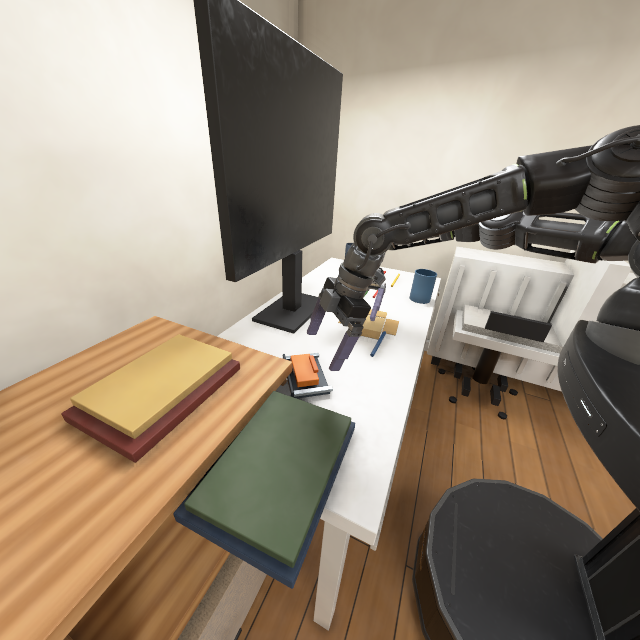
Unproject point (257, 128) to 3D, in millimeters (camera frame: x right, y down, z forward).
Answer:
(-135, -413, 626)

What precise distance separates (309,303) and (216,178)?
0.56 m

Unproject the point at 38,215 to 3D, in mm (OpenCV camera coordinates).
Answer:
(-787, -292, 810)

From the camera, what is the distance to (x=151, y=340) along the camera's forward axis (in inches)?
29.17

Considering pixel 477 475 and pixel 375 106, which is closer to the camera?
pixel 477 475

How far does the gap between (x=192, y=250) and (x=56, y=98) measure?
0.63 m

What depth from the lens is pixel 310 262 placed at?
2.24 metres

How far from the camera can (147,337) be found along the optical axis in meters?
0.75

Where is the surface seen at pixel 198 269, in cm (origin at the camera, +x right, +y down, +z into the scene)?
(-58.4, -24.3, 139.4)

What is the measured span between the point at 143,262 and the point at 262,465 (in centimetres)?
99.2

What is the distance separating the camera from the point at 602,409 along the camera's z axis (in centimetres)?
44.2

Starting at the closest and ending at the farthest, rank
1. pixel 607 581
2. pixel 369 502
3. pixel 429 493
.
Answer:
pixel 369 502
pixel 607 581
pixel 429 493

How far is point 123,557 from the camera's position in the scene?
359 mm

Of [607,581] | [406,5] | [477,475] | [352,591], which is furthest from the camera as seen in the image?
[406,5]

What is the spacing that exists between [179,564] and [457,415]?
1442mm

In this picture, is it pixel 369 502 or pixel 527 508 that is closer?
pixel 369 502

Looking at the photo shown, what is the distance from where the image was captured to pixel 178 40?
1042 millimetres

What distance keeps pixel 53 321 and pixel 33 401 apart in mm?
481

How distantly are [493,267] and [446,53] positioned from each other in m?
1.07

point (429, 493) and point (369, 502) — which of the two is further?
point (429, 493)

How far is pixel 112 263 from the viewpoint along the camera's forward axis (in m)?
1.02

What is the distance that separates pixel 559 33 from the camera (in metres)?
1.25

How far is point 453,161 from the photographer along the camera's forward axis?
5.227ft
